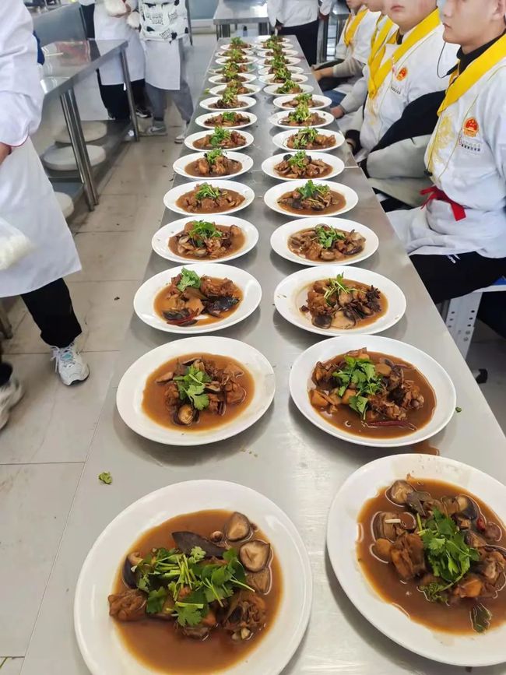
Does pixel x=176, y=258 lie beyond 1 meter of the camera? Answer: Yes
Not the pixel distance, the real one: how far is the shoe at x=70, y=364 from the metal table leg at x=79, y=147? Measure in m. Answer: Approximately 1.51 meters
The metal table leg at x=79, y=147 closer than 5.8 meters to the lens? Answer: Yes
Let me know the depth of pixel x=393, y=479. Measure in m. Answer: Approximately 1.09 meters
